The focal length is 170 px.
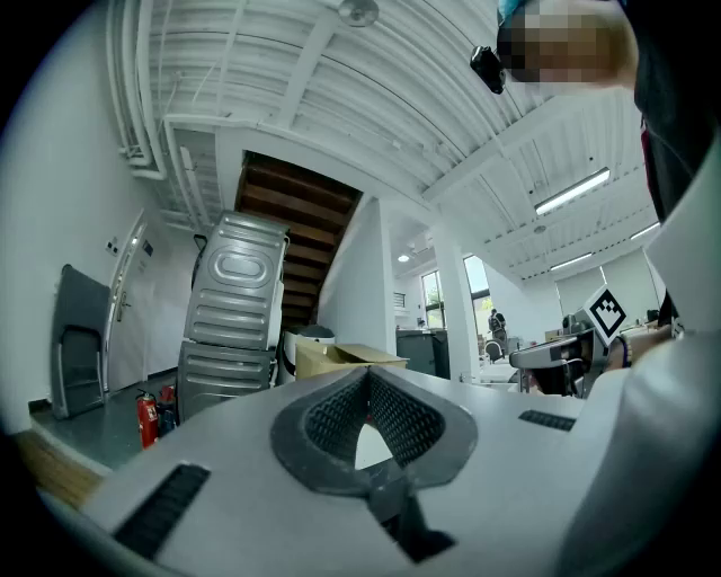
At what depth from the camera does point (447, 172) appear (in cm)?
161.8

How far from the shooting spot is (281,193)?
1598 mm

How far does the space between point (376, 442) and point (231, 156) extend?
219.2cm

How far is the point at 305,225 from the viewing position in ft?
6.27

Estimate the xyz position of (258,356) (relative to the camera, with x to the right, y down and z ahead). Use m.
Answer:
(-0.578, 0.396, 0.821)

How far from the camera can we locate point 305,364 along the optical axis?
868mm

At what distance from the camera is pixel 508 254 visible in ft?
11.15

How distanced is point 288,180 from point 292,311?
1935 mm

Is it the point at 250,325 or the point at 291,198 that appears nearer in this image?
the point at 250,325

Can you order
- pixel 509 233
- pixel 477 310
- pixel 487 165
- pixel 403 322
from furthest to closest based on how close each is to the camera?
pixel 477 310 → pixel 403 322 → pixel 509 233 → pixel 487 165

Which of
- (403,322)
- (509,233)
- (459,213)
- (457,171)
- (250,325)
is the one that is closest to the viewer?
(250,325)

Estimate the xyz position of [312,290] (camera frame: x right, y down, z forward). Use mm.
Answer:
(-747, 69, 2481)

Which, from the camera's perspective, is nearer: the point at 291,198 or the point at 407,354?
the point at 407,354

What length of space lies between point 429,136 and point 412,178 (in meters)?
0.53

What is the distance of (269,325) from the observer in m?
0.91

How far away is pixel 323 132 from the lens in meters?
1.19

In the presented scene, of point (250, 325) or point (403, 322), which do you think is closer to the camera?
point (250, 325)

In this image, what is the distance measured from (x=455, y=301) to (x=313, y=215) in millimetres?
1833

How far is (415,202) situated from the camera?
1755 mm

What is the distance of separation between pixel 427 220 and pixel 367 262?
104.3cm

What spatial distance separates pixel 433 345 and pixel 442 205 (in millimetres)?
1842

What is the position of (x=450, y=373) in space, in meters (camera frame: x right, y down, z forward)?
(0.989, 0.999, 1.678)

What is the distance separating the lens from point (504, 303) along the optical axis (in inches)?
207.50
